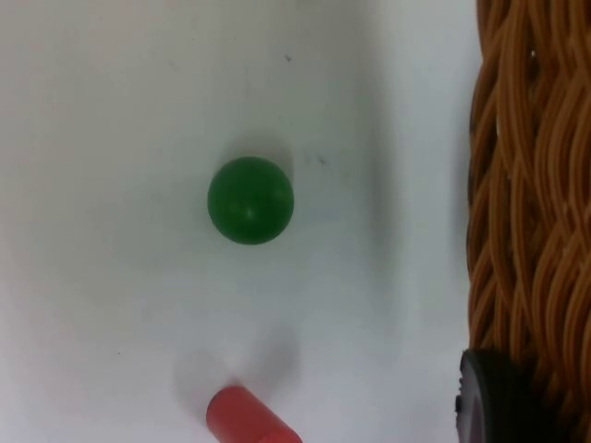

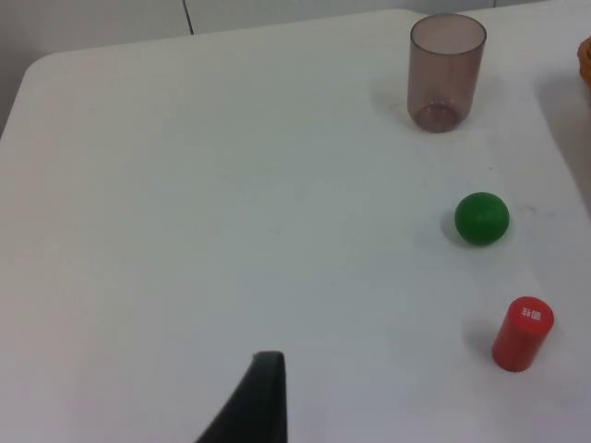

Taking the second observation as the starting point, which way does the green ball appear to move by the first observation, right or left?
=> left
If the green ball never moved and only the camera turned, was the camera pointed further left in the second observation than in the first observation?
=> yes
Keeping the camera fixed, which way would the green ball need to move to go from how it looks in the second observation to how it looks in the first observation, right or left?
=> left
